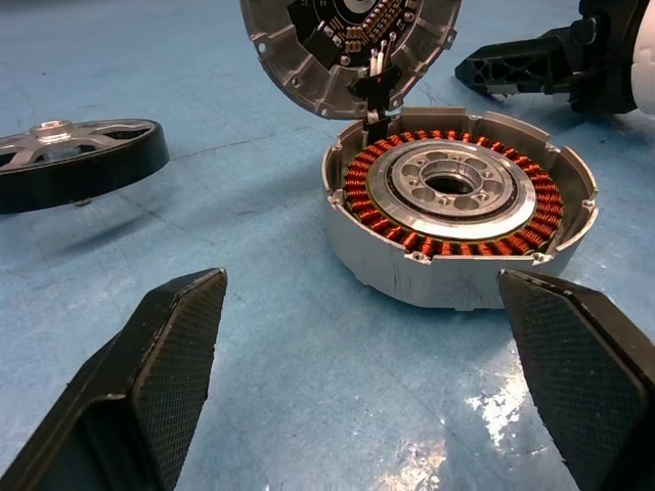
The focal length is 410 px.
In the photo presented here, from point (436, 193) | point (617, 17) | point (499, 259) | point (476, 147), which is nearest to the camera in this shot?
point (499, 259)

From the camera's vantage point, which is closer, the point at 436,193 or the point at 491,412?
the point at 491,412

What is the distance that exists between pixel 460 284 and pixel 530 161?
0.078 metres

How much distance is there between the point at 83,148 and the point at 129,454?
0.460 ft

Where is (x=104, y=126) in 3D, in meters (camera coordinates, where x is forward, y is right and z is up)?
(0.179, -0.099, 0.055)

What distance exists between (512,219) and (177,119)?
0.198 meters

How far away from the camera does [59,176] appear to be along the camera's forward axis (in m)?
0.137

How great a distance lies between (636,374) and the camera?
0.200ft

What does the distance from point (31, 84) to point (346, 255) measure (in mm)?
282

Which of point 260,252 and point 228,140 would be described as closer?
point 260,252

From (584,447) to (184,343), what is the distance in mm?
75

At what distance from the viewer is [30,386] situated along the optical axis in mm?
124

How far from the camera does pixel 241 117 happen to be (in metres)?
0.241

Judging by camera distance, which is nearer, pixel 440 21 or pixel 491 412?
pixel 491 412

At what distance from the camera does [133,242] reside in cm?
16.7

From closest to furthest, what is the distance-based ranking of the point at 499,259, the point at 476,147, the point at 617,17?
the point at 499,259 < the point at 476,147 < the point at 617,17

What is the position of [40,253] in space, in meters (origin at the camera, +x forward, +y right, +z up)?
(0.164, -0.117, -0.002)

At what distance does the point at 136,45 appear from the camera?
0.330 meters

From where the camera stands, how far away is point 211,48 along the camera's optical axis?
32.3 centimetres

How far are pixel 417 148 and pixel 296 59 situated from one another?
0.190ft

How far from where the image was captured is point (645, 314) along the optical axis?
0.140 m

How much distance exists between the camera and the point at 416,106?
177mm

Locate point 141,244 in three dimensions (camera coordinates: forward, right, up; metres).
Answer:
(0.166, -0.076, 0.001)
